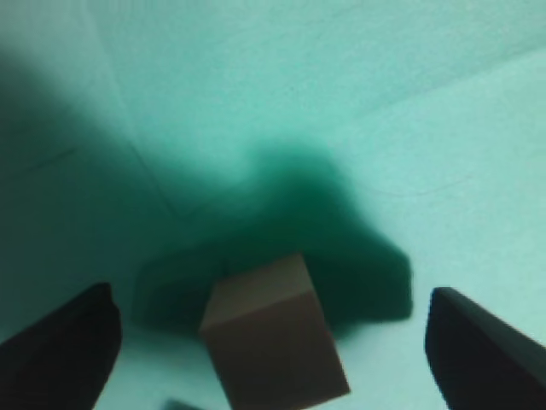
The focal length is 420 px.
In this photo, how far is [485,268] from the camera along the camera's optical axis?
129mm

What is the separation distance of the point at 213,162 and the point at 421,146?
6.1 centimetres

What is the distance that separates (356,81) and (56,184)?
0.306ft

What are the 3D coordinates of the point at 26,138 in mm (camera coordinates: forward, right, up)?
(124, -73, 15)

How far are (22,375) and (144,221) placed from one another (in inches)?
2.26

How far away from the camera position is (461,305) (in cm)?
10.2

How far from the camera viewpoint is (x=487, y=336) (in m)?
0.089

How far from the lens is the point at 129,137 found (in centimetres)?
12.4

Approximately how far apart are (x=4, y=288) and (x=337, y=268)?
103mm

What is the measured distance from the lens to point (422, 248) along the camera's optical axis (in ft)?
0.419

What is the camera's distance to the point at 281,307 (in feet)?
0.323

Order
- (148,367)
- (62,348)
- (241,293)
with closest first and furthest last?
(62,348) < (241,293) < (148,367)

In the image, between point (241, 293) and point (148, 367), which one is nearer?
point (241, 293)

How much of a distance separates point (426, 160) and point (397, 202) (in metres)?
0.015

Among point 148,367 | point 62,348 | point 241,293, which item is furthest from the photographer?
point 148,367

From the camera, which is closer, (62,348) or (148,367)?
(62,348)

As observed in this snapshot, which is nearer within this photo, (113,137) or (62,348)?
(62,348)

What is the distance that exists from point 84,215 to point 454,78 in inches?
4.55

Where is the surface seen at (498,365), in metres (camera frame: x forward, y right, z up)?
(0.085, 0.045, -0.035)

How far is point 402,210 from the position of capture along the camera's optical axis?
0.413 feet

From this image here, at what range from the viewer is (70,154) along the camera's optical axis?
12.5 cm

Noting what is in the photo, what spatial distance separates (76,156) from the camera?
125 millimetres

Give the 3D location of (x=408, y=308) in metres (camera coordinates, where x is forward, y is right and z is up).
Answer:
(0.131, 0.041, -0.037)
